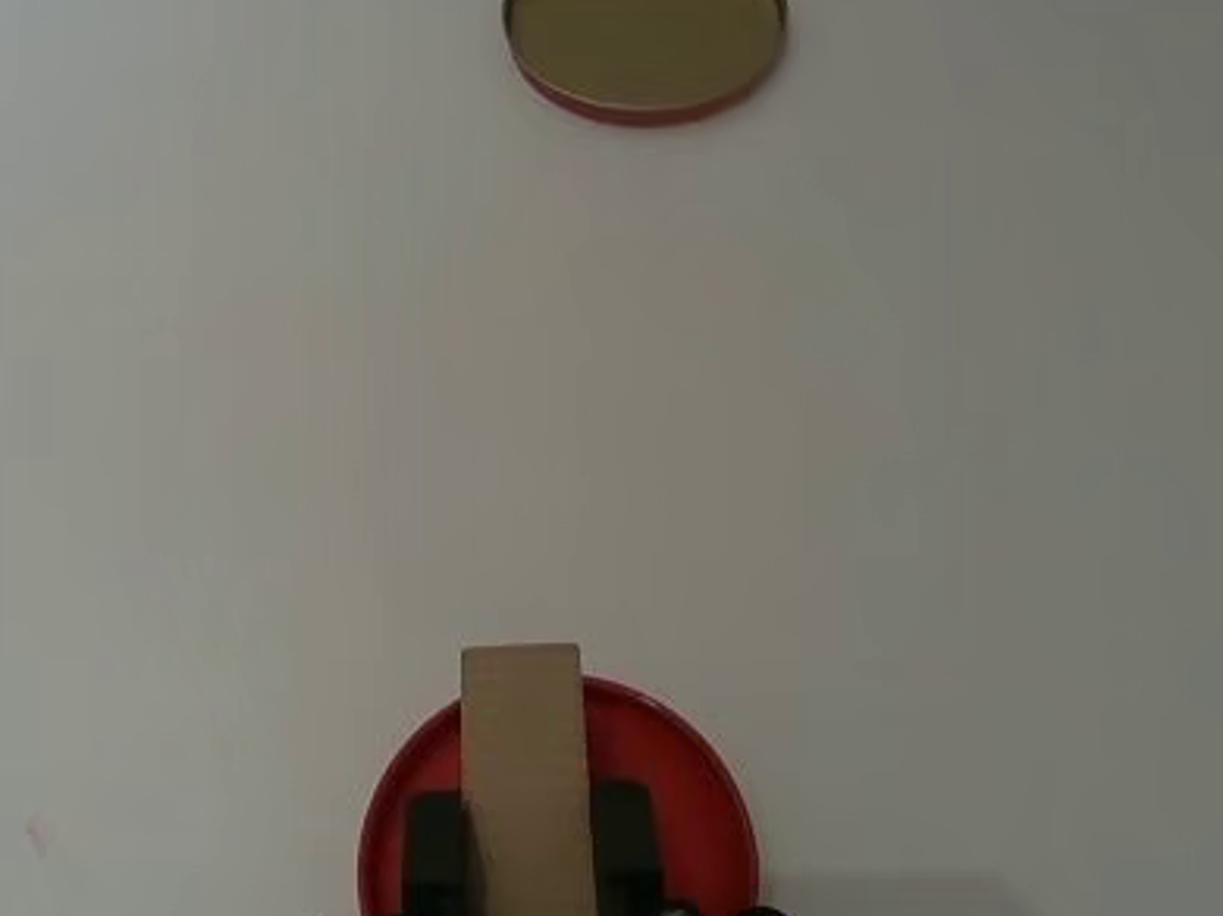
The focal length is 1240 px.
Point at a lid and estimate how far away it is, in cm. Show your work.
Pixel: (647, 20)
Edge pixels: (503, 21), (788, 21)
Apparent size = 788 - 503 = 285 px
True size ~ 6.7 cm
Depth = focal length * true size / apparent size = 1240 * 6.7 / 285 = 29.2 cm
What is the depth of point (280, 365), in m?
0.254
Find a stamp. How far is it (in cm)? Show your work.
Pixel: (528, 732)
Edge pixels: (469, 821), (588, 814)
Apparent size = sqrt((588 - 469)**2 + (821 - 814)**2) = 119 px
True size ~ 1.6 cm
Depth = focal length * true size / apparent size = 1240 * 1.6 / 119 = 16.7 cm
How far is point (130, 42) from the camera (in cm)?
30.1
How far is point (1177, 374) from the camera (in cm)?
24.2
